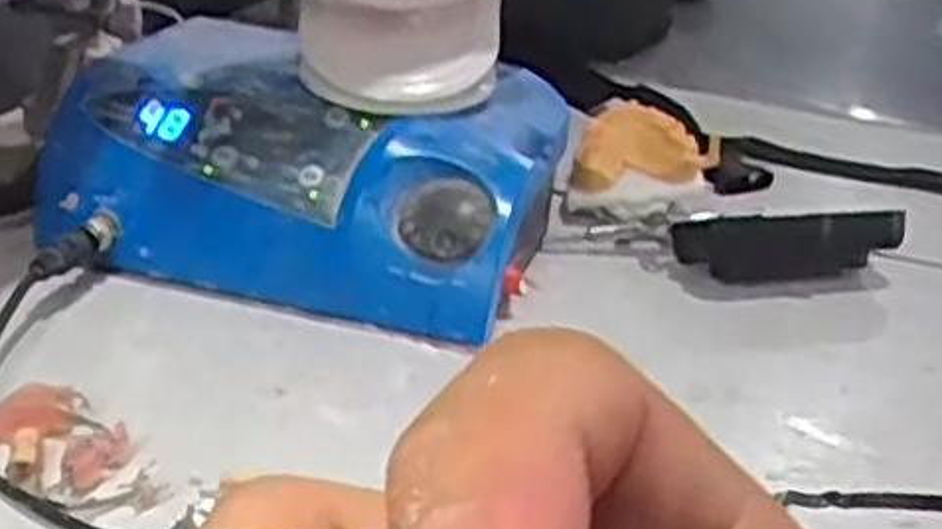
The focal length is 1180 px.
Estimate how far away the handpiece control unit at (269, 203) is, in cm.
58.7
